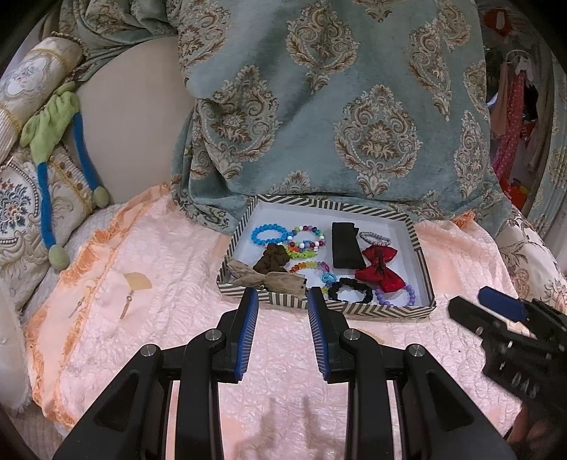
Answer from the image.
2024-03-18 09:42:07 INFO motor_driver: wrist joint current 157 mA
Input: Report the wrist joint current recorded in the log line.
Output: The wrist joint current was 157 mA.
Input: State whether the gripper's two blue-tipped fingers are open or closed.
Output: They are open.
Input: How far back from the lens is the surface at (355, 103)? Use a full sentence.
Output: The surface at (355, 103) appears at a camera distance of 38.9cm.
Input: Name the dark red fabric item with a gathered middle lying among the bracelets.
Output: It looks like a small red fabric pouch or bow.
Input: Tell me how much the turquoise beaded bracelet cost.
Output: Can't tell from the photo.
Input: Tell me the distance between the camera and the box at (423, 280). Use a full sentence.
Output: In this image, the depth of the box at (423, 280) is roughly 30.9cm.
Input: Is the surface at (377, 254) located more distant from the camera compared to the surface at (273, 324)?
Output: yep
